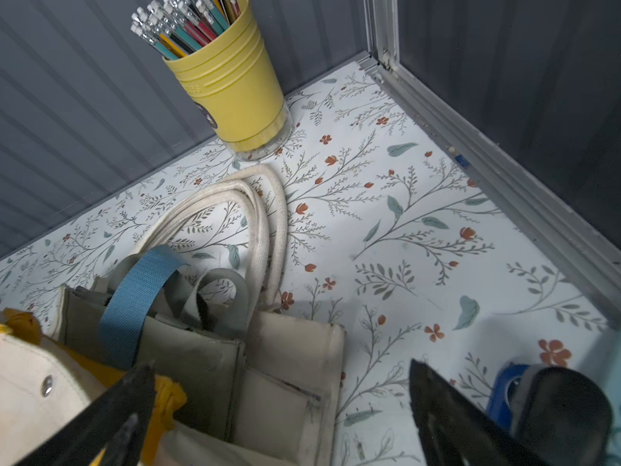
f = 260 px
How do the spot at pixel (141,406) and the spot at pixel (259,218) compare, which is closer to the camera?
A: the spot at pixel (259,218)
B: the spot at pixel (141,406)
B: the spot at pixel (141,406)
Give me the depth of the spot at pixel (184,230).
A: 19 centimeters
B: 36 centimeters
B: 36 centimeters
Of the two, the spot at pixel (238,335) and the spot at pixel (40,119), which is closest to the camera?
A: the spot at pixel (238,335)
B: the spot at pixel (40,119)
A: the spot at pixel (238,335)
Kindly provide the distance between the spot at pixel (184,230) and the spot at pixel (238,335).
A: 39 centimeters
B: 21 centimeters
B: 21 centimeters
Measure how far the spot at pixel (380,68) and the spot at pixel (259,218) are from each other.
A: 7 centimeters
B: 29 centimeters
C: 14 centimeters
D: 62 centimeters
B: 29 centimeters
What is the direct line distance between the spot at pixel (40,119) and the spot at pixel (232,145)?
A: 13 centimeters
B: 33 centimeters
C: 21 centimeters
B: 33 centimeters
